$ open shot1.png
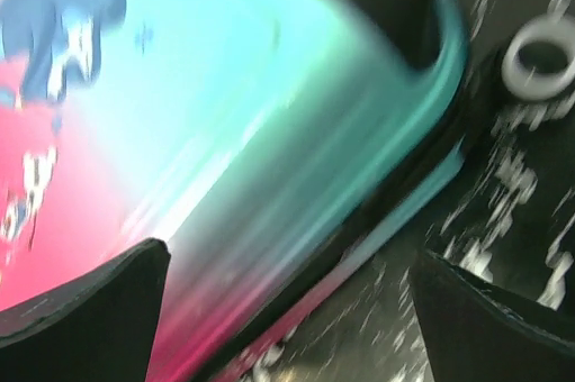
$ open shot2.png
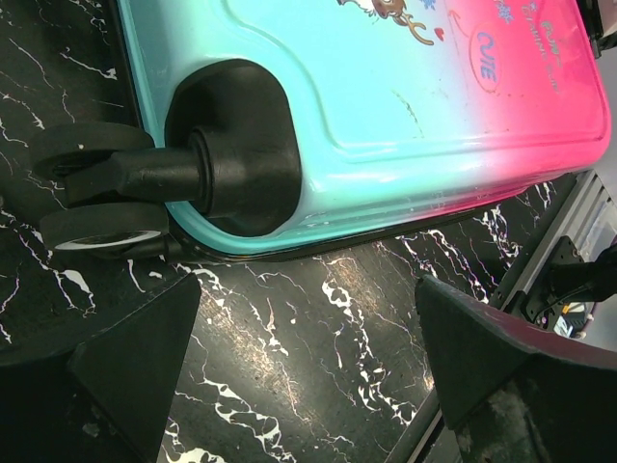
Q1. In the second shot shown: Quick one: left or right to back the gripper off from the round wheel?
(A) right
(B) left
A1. (A) right

